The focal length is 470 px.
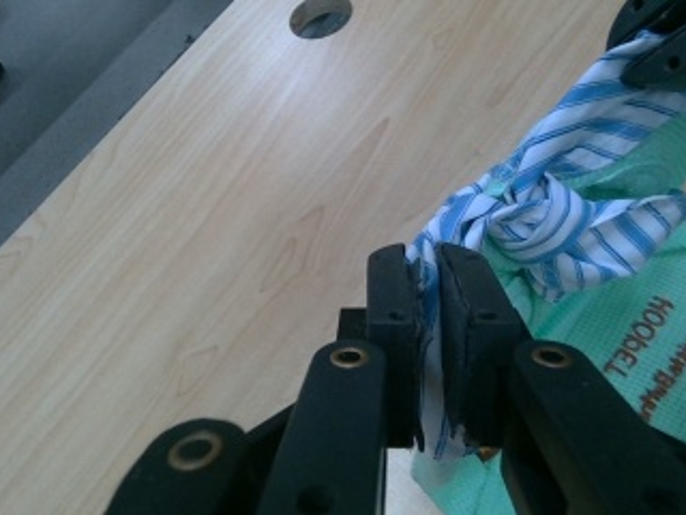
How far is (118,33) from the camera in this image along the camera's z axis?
127.7cm

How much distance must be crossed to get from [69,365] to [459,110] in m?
0.274

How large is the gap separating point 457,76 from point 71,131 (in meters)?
1.146

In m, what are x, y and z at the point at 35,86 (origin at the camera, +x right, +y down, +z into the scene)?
(-0.809, -0.450, 1.269)

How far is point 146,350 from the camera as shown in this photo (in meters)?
0.267

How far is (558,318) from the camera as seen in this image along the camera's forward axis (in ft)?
0.672

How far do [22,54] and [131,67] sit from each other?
39.7 cm

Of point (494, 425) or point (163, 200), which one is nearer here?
point (494, 425)

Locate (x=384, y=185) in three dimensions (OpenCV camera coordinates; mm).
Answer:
(25, -42, 271)

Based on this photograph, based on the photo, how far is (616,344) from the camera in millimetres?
196

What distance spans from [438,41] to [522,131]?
3.67 inches

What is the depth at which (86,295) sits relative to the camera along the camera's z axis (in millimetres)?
294

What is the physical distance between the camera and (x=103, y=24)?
1.309 metres

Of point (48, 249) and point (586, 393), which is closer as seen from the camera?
point (586, 393)

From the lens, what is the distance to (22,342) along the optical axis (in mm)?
291

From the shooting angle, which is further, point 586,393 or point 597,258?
point 597,258

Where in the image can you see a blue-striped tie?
(547, 211)

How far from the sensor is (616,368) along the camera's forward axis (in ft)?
0.634
